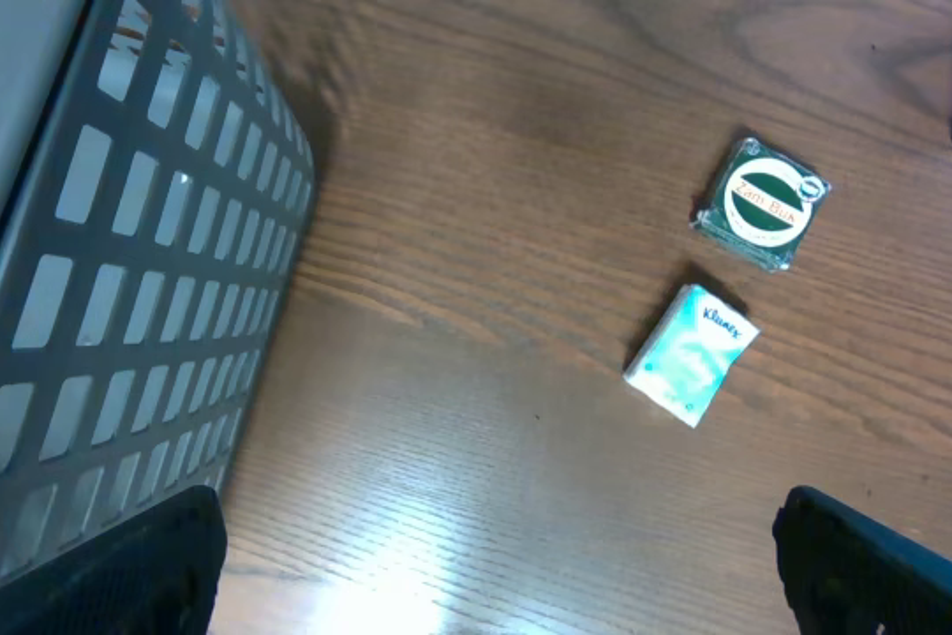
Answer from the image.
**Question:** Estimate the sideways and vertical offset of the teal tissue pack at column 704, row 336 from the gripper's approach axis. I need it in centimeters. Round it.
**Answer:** You'd move 13 centimeters to the right and 9 centimeters down.

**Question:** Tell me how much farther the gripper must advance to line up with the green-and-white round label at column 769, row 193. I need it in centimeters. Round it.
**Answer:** 29 centimeters more.

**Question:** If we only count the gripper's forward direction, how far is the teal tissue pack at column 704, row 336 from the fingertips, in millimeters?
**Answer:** 237 millimeters more.

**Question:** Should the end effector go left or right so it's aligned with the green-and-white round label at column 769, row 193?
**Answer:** From what I can see, right.

